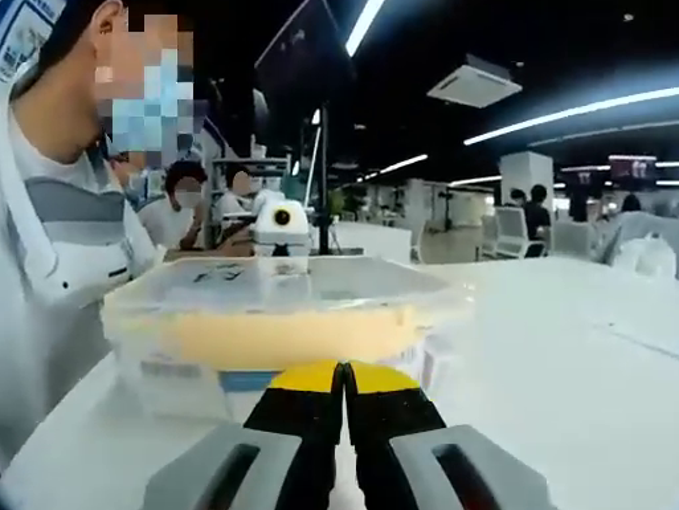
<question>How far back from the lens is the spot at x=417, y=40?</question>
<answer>approx. 222.7 centimetres</answer>
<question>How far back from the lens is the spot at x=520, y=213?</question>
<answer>approx. 236.2 centimetres</answer>
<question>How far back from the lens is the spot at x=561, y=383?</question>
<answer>approx. 16.9 centimetres</answer>
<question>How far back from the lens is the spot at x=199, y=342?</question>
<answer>approx. 12.1 centimetres</answer>
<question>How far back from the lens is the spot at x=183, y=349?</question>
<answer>approx. 12.1 centimetres</answer>
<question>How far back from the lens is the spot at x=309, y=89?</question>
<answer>approx. 84.8 centimetres</answer>
